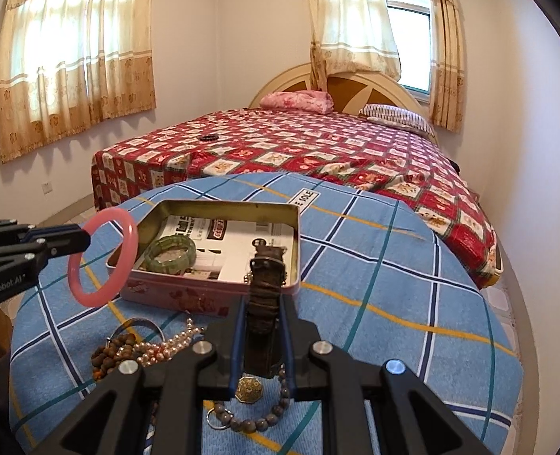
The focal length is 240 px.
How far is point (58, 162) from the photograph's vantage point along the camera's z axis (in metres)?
1.238

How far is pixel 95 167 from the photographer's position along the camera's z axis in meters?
0.965

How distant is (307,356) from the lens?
0.071m

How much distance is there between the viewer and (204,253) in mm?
295

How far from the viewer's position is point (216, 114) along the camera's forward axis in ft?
5.444

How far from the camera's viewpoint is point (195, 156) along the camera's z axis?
0.663 metres

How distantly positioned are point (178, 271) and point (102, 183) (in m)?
1.123

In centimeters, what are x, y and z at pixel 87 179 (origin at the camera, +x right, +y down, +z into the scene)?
(-160.2, -43.6, 154.3)

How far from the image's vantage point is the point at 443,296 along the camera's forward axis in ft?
0.735

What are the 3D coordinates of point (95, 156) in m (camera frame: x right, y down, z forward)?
(-0.907, -0.372, 0.920)

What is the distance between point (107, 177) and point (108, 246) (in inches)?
35.38

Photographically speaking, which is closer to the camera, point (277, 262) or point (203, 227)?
point (277, 262)

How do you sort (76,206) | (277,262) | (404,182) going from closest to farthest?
(277,262)
(404,182)
(76,206)

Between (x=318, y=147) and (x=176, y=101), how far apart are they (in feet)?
6.769

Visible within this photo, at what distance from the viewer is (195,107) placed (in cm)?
236.2

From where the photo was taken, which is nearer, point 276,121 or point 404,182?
point 404,182

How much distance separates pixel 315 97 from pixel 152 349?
2.206m

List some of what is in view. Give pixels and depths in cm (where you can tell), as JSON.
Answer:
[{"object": "blue checked tablecloth", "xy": [385, 286], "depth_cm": 24.8}, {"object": "red quilt", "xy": [306, 148], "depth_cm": 73.2}, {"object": "green bangle", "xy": [170, 251]}, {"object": "dark brown bracelet", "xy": [264, 286]}, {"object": "coin", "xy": [249, 389], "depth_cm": 15.5}, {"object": "tin", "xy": [203, 291], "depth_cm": 19.8}]
